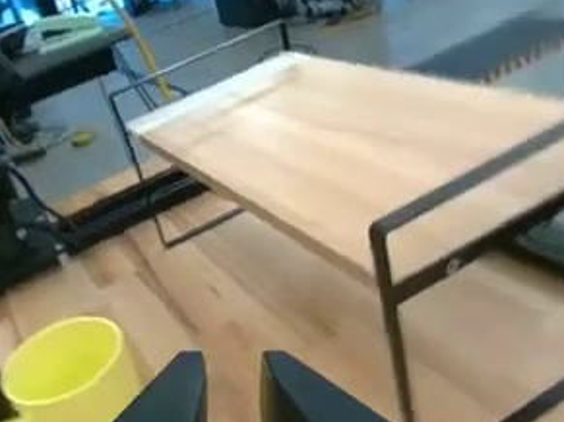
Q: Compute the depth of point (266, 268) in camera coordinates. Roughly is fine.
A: 62 cm.
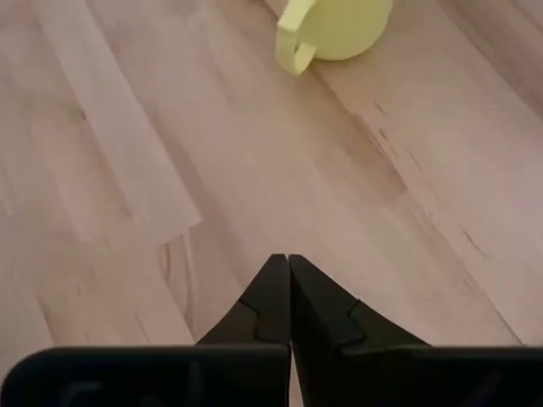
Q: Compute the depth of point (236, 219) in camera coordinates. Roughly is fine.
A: 27 cm.
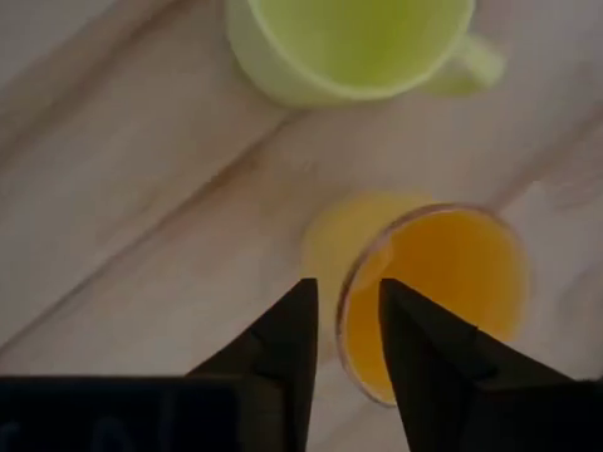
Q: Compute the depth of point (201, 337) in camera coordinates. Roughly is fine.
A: 24 cm.
